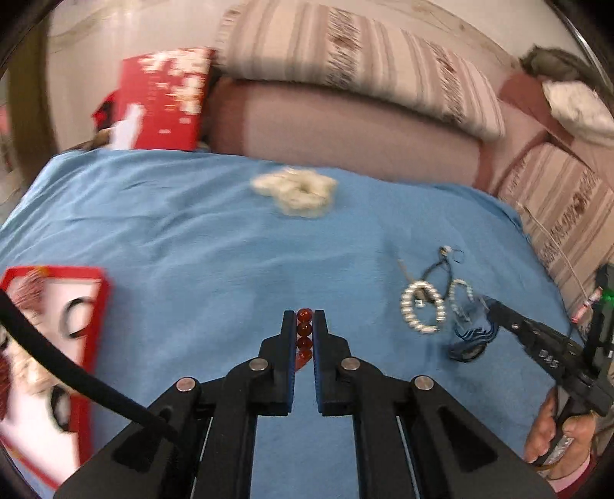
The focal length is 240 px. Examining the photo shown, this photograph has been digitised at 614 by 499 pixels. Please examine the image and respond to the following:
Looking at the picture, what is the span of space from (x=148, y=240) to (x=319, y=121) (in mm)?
394

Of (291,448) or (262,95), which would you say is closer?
(291,448)

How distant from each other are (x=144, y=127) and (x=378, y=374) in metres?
0.570

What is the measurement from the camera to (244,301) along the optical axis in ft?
0.766

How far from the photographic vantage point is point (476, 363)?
0.718ft

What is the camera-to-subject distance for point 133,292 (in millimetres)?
212

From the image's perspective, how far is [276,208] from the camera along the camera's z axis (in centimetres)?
34.0

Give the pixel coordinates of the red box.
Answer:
[58, 326]

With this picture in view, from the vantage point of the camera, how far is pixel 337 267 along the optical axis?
0.284 m

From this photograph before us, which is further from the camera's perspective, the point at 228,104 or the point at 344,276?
the point at 228,104

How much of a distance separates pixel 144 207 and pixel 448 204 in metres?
0.599

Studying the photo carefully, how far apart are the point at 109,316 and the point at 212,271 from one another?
136 mm

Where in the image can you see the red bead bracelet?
(304, 334)

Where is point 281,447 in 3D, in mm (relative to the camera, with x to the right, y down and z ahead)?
(-19, 157, 147)

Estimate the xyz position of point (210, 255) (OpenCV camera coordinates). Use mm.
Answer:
(-112, -2, 264)

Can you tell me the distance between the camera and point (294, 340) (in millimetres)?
94

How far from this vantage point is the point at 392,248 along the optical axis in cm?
32.8

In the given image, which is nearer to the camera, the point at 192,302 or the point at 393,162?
the point at 192,302

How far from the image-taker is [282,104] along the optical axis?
0.416 metres
